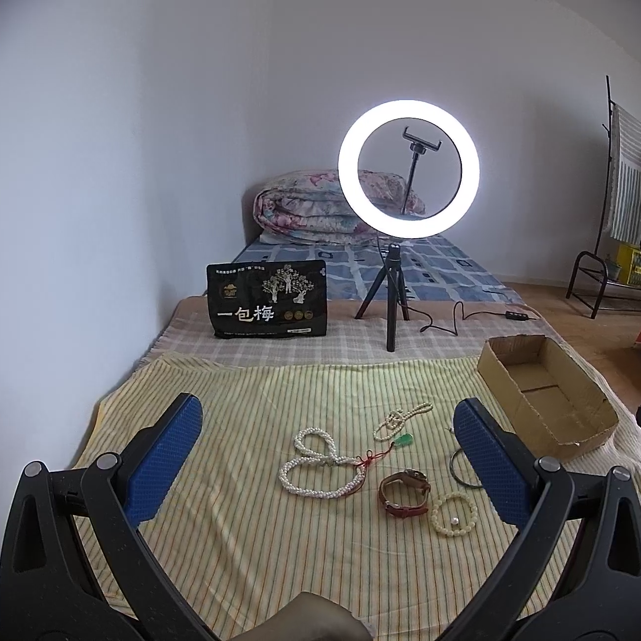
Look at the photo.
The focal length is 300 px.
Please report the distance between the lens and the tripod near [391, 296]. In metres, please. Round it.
0.59 m
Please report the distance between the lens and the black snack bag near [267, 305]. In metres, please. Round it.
0.59 m
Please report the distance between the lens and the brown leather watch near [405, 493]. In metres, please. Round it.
0.30 m
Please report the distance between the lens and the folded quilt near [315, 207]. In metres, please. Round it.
1.24 m
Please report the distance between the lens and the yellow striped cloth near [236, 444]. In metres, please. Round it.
0.36 m
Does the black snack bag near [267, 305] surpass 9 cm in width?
Yes
